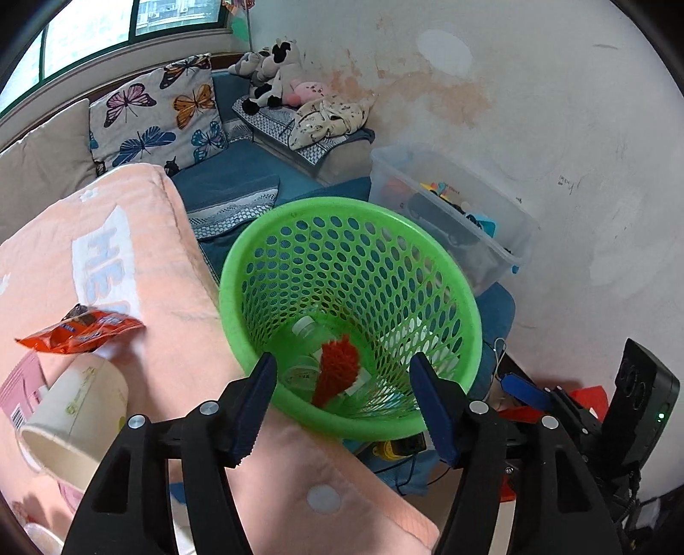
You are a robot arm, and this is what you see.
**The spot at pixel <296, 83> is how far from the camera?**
825 mm

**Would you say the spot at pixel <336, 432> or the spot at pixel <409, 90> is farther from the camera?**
the spot at pixel <409, 90>

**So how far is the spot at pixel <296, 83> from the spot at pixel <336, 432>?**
1170 mm

